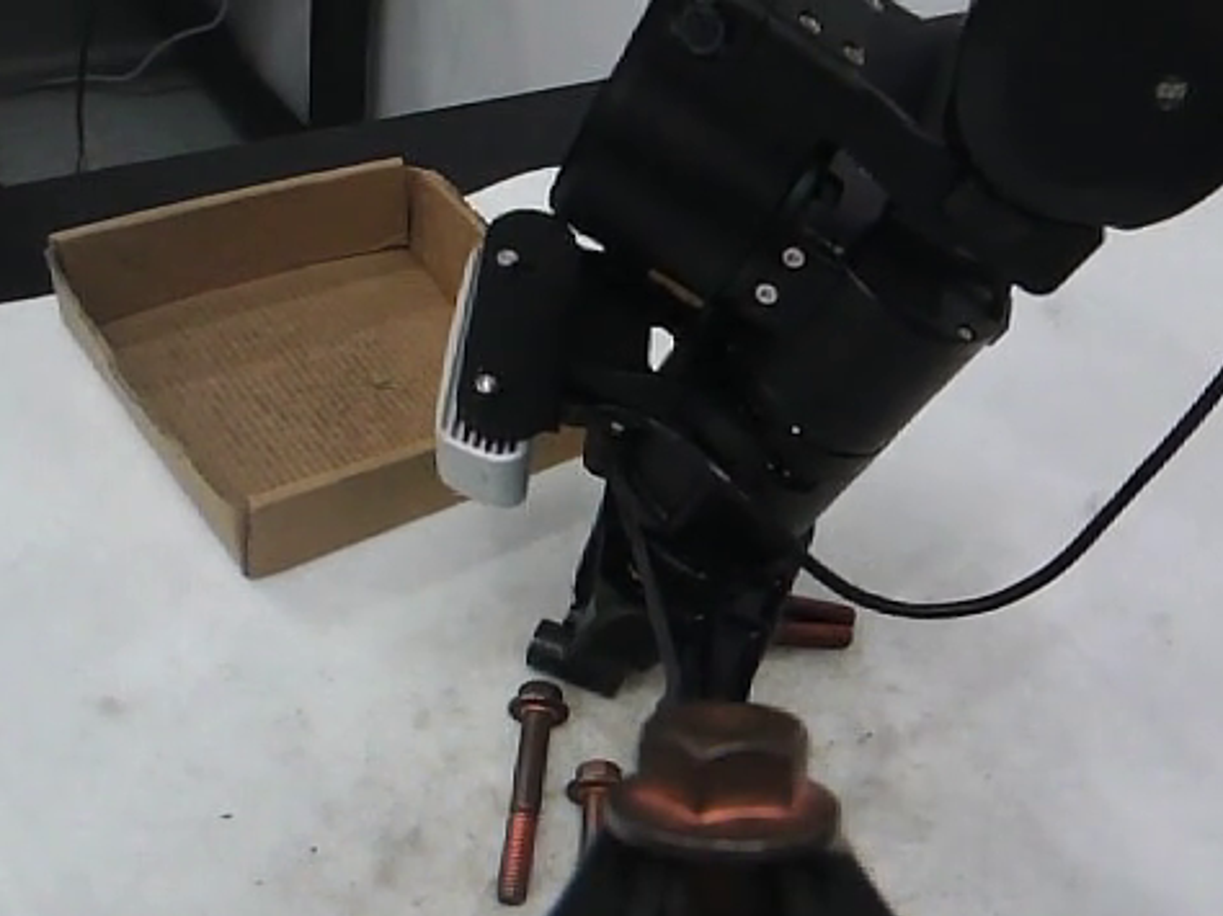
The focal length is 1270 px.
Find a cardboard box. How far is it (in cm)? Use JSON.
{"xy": [267, 323], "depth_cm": 52.7}
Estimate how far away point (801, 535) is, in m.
0.36
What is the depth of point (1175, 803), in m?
0.48
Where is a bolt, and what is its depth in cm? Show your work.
Position in the image: (537, 708)
Edges: (526, 900), (539, 681)
Apparent size = sqrt((539 - 526)**2 + (900 - 681)**2) = 219 px
Actual size ~ 7.2 cm
Depth = focal length * actual size / apparent size = 1270 * 7.2 / 219 = 41.8 cm
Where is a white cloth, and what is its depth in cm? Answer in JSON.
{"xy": [1185, 811], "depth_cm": 47.7}
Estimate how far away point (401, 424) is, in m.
0.51
